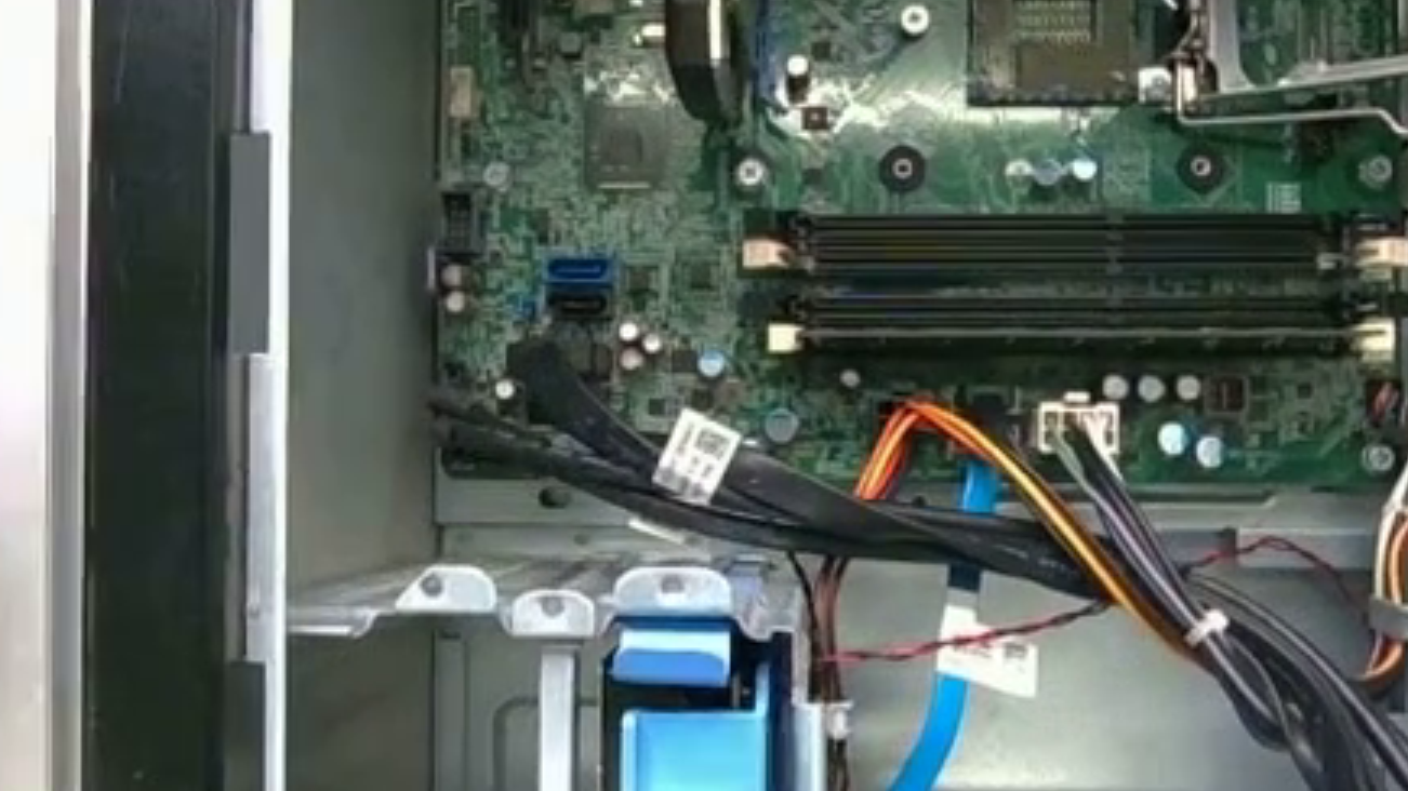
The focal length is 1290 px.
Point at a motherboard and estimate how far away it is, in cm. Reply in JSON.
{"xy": [994, 34], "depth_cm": 32.8}
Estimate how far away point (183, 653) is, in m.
0.179
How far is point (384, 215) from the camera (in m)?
0.292
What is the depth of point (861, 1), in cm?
33.2
